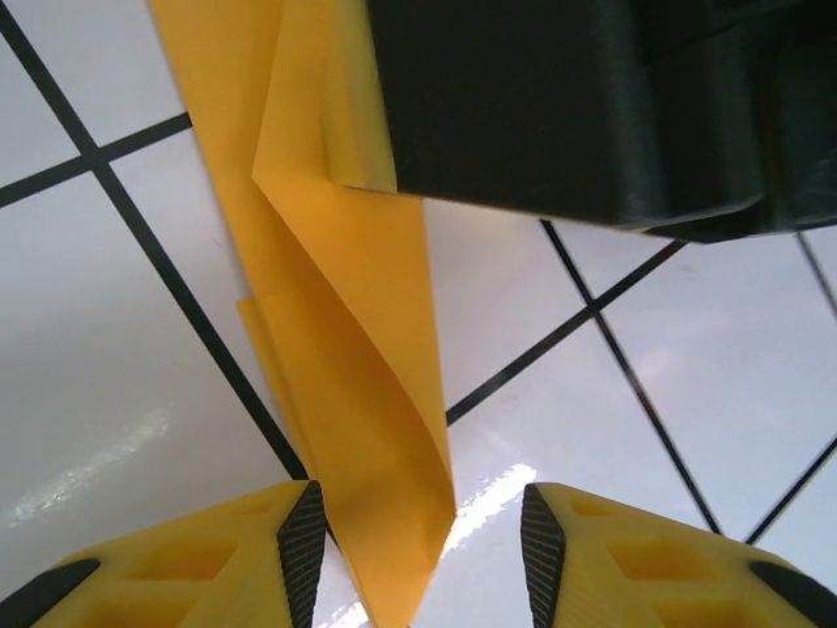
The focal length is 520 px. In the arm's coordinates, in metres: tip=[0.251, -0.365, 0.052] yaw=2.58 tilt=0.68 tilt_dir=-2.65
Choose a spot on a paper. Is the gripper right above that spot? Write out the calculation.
Paper: at (361, 428)
Going straight down, the gripper lands at: (362, 468)
Gap right in the picture ≈ -0.001 m
Gap up in the picture ≈ 0.010 m
Picture right, in the arm's axes = (cos(yaw), sin(yaw)) = (cos(2.58), sin(2.58)) = (-0.846, 0.533)
Picture up, in the arm's axes = (-sin(yaw), cos(yaw)) = (-0.533, -0.846)
Move = gap right · picture right + gap up · picture up = -0.001 · (-0.846, 0.533) + 0.010 · (-0.533, -0.846) = (-0.004, -0.009) m
Target = tip + move = (0.251, -0.365) + (-0.004, -0.009) = (0.247, -0.374) m
Length of the move = √((-0.004)² + (-0.009)²) = 0.010 m
Lined up (within 0.02 m)? 0.010 < 0.02, so yes
